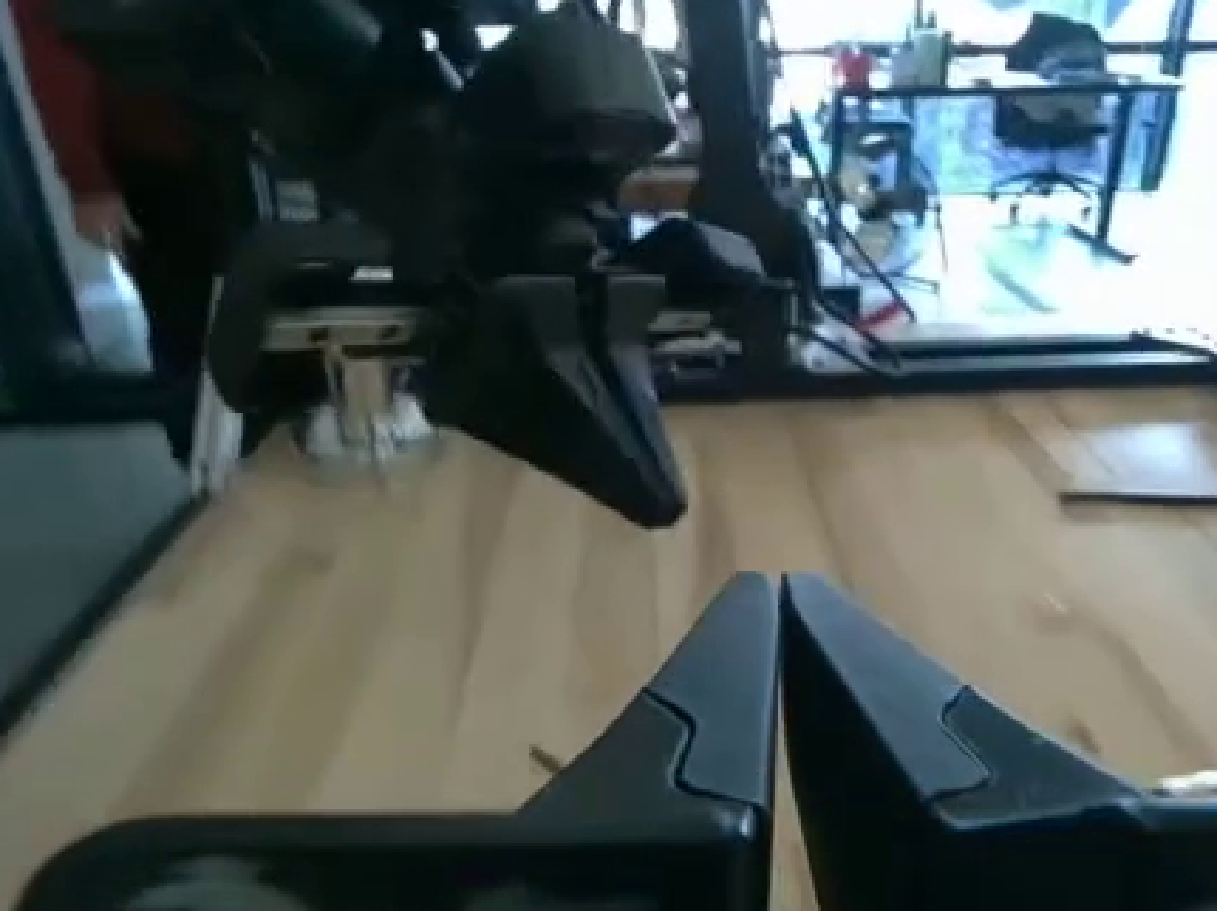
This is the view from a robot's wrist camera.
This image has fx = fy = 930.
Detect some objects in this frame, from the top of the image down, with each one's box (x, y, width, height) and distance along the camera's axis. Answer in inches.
black office chair: [988, 14, 119, 204]; 164.0 in
desk: [832, 71, 351, 189]; 163.6 in

